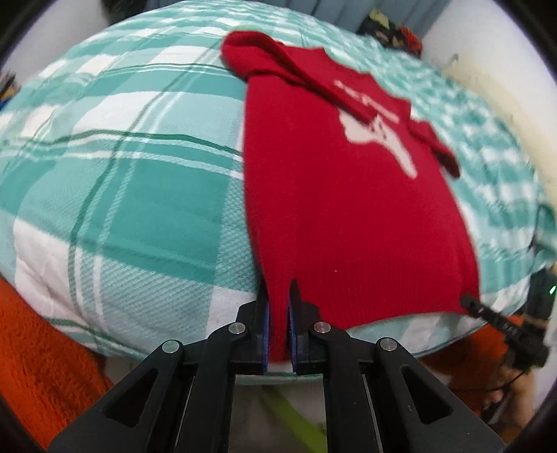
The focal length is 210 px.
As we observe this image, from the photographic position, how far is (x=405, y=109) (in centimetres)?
35.7

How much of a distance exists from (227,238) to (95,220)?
3.39 inches

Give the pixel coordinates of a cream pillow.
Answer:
(504, 115)

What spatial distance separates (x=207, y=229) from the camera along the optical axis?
0.389 ft

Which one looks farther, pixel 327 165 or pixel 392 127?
pixel 392 127

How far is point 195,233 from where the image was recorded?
4.54 inches

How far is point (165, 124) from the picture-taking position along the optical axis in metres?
0.140

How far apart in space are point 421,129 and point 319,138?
1.071ft

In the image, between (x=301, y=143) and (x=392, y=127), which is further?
(x=392, y=127)

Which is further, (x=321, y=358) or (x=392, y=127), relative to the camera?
(x=392, y=127)

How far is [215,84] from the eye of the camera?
19.4 centimetres

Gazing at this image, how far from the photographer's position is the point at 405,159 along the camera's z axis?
0.232m

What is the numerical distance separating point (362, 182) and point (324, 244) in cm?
7.7

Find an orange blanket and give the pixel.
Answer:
(41, 366)

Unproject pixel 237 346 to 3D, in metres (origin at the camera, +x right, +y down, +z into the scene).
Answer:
(-0.014, 0.042, 0.070)

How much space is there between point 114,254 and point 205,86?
0.630 feet

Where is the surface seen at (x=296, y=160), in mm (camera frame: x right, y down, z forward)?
(15, -53, 156)

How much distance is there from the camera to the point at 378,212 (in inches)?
6.48

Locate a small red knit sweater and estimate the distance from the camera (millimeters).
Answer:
(348, 209), 154 millimeters

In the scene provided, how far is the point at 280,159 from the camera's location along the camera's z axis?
15.0 cm
